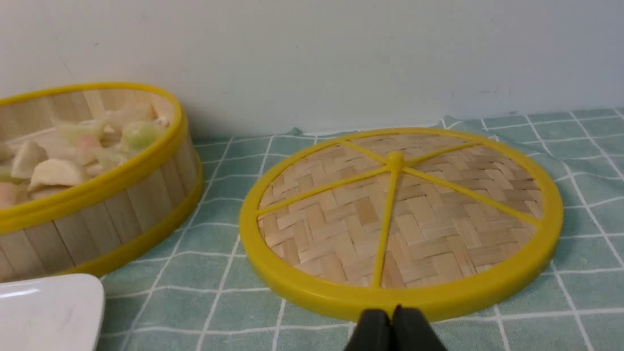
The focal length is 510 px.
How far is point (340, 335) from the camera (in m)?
0.32
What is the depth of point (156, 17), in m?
0.50
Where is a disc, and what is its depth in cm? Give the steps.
Pixel: (340, 227)
Edges: (240, 222), (561, 226)
Apparent size = √((561 - 240)² + (226 - 222)²) = 321 px
True size ≈ 24.0 cm
Depth = focal length · true size / apparent size = 510 · 24.0 / 321 = 38.1 cm
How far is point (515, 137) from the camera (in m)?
0.52
